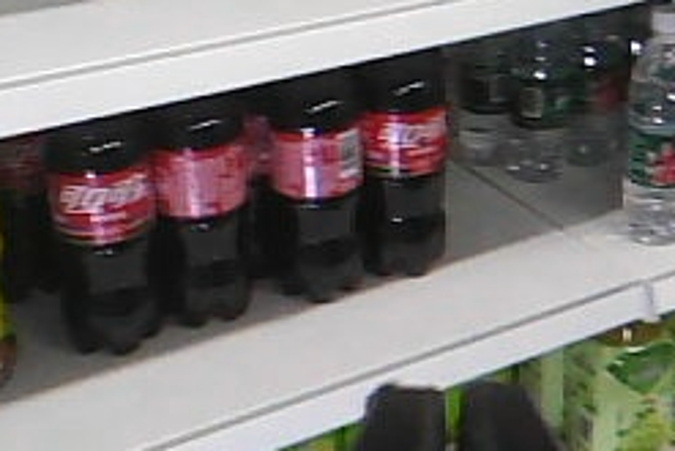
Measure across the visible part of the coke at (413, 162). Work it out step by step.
Real size ≈ 6.9 cm
Opposite edges: (364, 162), (444, 162)
Size in pixels = 444 − 364 = 80 px
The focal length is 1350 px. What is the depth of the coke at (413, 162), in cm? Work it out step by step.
Depth = focal length × real size / size in pixels = 1350 × 6.9 / 80 = 116.4 cm
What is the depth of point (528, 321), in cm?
113.8
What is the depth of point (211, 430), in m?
0.99
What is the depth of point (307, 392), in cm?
103.9
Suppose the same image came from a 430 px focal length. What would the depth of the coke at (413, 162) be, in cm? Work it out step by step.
Depth = focal length × real size / size in pixels = 430 × 6.9 / 80 = 37.1 cm
